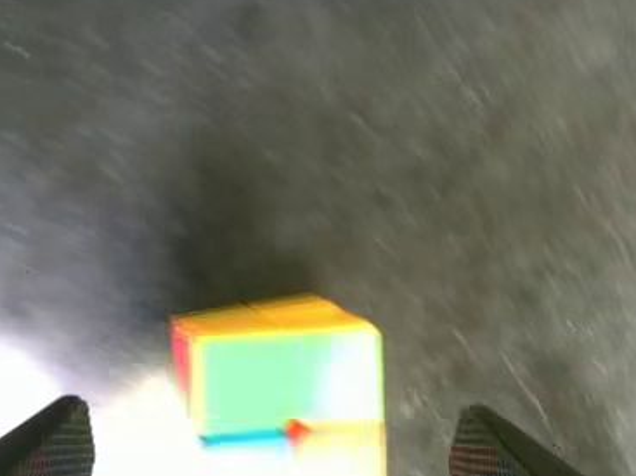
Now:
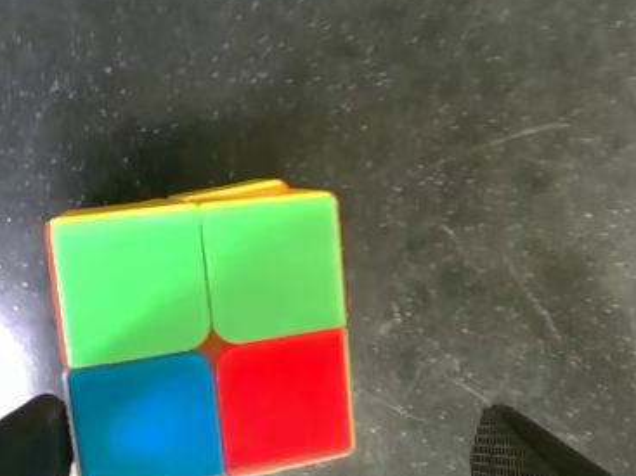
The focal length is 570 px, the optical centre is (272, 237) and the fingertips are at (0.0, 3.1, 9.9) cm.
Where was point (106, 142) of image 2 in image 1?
[205, 266]
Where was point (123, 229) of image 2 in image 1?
[242, 343]
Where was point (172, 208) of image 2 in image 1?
[273, 331]
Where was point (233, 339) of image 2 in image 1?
[305, 419]
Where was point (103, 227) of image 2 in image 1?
[230, 341]
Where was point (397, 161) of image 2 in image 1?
[418, 281]
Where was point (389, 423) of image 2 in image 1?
out of view
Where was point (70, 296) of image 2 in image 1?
[205, 386]
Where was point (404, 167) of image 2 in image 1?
[423, 285]
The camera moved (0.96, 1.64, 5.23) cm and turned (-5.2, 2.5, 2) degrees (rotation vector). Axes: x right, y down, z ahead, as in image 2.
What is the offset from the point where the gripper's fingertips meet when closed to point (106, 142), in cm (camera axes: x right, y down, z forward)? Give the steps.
In image 1: (205, 266)
Lens distortion: small
Corrected for the turn = (205, 266) rotated by (5.2, -2.5, -2) degrees = (180, 217)
Disparity in y = 217 - 142 = 75 px
Pixels from centre = 217 - 237 = -20 px
Depth = (focal length * move down - pixels from centre * move ahead) / disparity = (570 * 1.64 - (-20) * 5.23) / 75 = (934.8 - (-104.6)) / 75 = 1039.4 / 75 = 13.9 cm
Right of the camera = (x - centre x) * depth / focal length = (106 - 272) * 13.9 / 570 = -4.0 cm
Down from the camera = (y - centre y) * depth / focal length = (142 - 237) * 13.9 / 570 = -2.3 cm
Offset = (right, down, depth) - fingertips = (-4.0, -2.3, 13.9) - (0.0, 3.1, 9.9) = (-4.0, -5.4, 4.0) cm
Would closing now pinch that exact spot? no
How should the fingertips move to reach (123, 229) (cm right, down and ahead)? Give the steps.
In image 1: (242, 343)
Lens distortion: small
Corrected for the turn = (242, 343) rotated by (5.2, -2.5, -2) degrees = (220, 292)
Disparity in x = 220 - 123 = 97 px
Pixels from centre = 220 - 272 = -52 px
Depth = (focal length * move right - pixels from centre * move ahead) / disparity = (570 * 0.96 - (-52) * 5.23) / 97 = (547.2 - (-271.96)) / 97 = 819.16 / 97 = 8.4 cm
Right of the camera = (x - centre x) * depth / focal length = (123 - 272) * 8.4 / 570 = -2.2 cm
Down from the camera = (y - centre y) * depth / focal length = (229 - 237) * 8.4 / 570 = -0.1 cm
Offset = (right, down, depth) - fingertips = (-2.2, -0.1, 8.4) - (0.0, 3.1, 9.9) = (-2.2, -3.2, -1.5) cm
Would closing now pinch that exact spot? no
